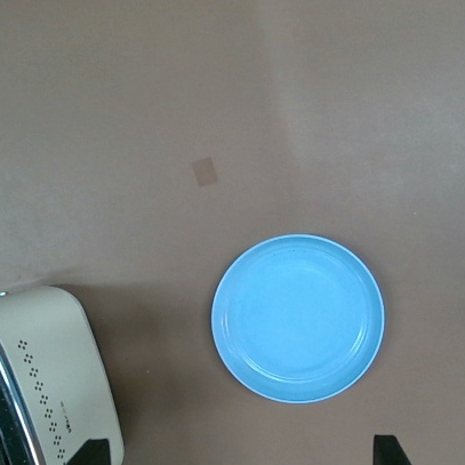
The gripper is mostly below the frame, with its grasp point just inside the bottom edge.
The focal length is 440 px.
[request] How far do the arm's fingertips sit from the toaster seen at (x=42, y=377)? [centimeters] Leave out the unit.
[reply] 30.8
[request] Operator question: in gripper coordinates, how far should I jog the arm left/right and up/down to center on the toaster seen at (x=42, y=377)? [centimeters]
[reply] 19.9 to the left and 4.8 down
